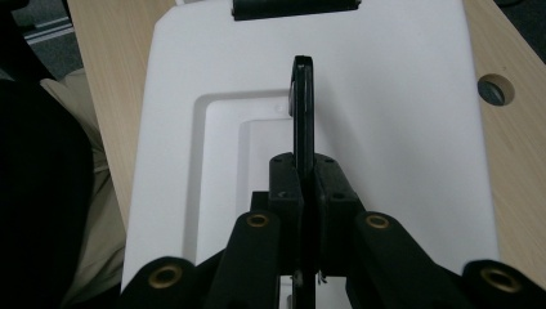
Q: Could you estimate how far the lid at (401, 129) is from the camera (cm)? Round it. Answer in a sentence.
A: It's 12 centimeters away.
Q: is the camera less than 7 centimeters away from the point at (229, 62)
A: no
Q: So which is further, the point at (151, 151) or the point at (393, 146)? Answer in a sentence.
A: The point at (151, 151) is the more distant one.
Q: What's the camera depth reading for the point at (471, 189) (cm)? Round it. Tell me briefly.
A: Close to 10 centimeters.
